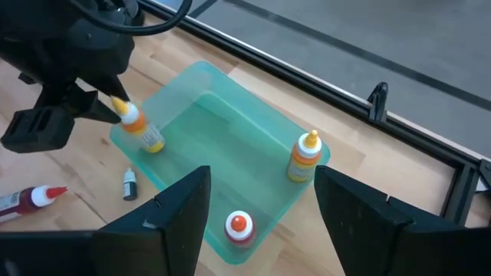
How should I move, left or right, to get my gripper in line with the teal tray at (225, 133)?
left
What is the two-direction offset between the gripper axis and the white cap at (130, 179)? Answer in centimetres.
left by 18cm, down by 13cm
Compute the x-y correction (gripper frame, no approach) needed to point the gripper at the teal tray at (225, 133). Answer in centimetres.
left by 4cm, down by 8cm
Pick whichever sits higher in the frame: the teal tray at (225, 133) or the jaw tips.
the teal tray at (225, 133)
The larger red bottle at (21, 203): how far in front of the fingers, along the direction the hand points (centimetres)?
19cm
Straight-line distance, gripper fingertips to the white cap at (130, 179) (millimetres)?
318mm
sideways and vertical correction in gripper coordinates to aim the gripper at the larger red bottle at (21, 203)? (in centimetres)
left by 32cm, down by 15cm
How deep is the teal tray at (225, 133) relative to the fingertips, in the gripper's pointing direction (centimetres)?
30cm
